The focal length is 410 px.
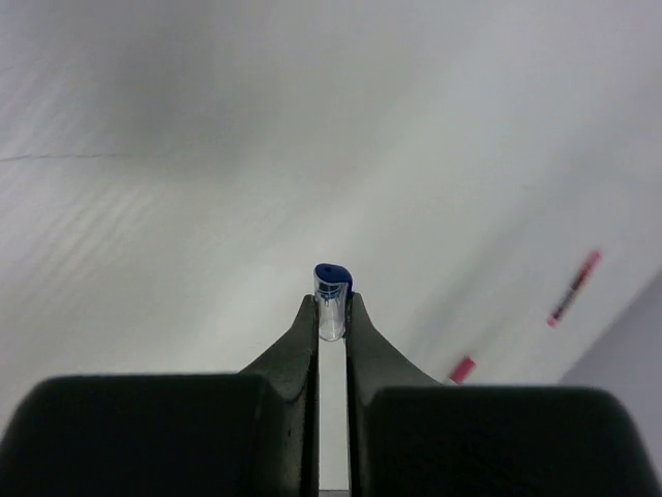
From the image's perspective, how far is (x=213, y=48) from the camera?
0.157m

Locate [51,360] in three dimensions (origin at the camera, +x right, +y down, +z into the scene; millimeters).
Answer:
(-134, 52, 188)

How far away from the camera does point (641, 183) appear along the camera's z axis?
0.468 meters

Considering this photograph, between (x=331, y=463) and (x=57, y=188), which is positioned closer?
(x=331, y=463)

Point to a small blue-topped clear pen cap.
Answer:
[331, 293]

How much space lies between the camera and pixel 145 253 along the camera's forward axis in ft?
0.608

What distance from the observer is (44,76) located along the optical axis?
13.4cm

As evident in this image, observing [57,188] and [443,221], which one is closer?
[57,188]

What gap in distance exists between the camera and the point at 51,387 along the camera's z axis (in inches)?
1.35

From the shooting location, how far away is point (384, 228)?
0.265 metres

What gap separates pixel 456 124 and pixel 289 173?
11.6 centimetres

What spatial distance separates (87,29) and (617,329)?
93.5 cm

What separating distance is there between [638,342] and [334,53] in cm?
85.2

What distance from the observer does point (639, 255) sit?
615 millimetres

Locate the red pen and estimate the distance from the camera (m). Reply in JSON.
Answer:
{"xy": [574, 289], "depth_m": 0.527}

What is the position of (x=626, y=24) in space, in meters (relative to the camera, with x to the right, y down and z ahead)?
(0.212, -0.165, 0.294)

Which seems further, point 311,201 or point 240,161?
point 311,201

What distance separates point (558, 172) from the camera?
13.77 inches

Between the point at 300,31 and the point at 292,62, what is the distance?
1.3 cm
